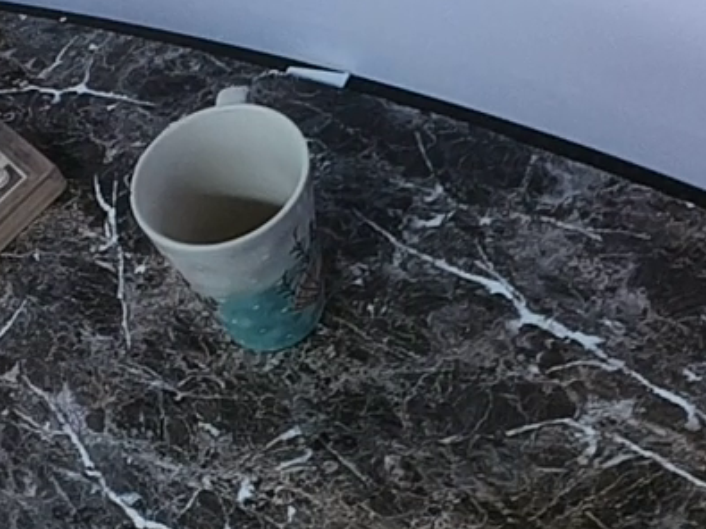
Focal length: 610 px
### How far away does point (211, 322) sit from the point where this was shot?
It's roughly 407 millimetres from the lens.

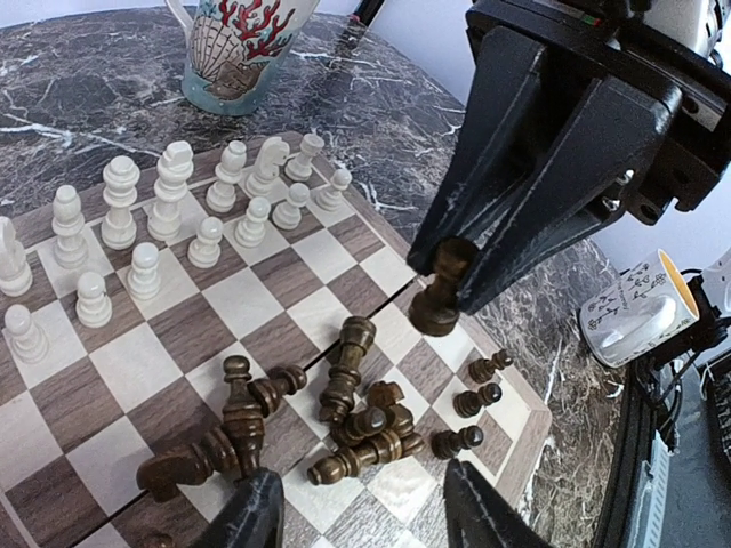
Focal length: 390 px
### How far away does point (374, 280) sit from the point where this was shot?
It's roughly 234 millimetres from the lens.

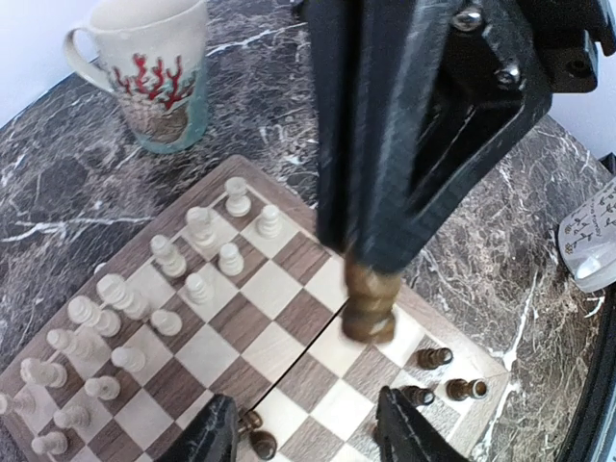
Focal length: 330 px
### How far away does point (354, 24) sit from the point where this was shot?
It's roughly 73 millimetres from the lens.

